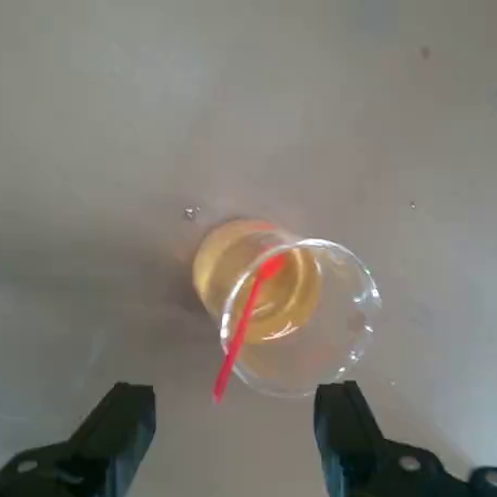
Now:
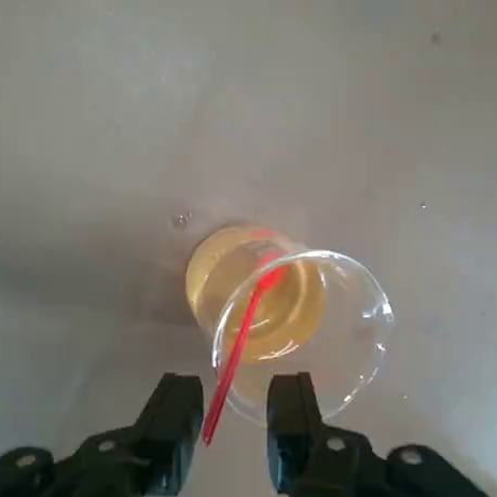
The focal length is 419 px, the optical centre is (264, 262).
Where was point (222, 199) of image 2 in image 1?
[228, 195]
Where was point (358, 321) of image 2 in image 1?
[349, 305]
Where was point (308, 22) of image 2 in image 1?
[309, 36]
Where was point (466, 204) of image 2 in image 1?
[452, 204]
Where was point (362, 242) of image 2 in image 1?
[355, 237]
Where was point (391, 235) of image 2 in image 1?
[382, 231]
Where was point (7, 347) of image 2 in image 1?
[31, 326]
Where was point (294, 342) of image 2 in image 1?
[293, 324]
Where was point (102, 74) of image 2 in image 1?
[124, 80]
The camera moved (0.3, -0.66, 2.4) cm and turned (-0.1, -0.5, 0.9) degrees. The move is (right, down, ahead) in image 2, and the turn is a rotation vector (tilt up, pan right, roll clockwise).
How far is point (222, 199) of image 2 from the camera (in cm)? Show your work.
Same point in image 1: (228, 195)
Lens distortion: small
Without the rotation = (228, 195) rotated by (0.1, 0.5, -0.9) degrees = (231, 195)
Parallax in x = 231 − 222 = 9 px, too small to triangulate
Depth by eye ≈ 24.1 cm
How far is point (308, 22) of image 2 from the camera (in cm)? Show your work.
Same point in image 1: (309, 36)
Lens distortion: small
Without the rotation = (309, 36) rotated by (0.1, 0.5, -0.9) degrees = (309, 34)
Parallax in y = 34 − 22 = 12 px
Pixels from centre = 34 − 262 = -228 px
Depth = (focal length × move down − pixels from centre × move ahead) ÷ parallax = (419 × (-0.66) − (-228) × 2.4) ÷ 12 = (-276.54 − (-547.2)) ÷ 12 = 270.66 ÷ 12 = 22.6 cm
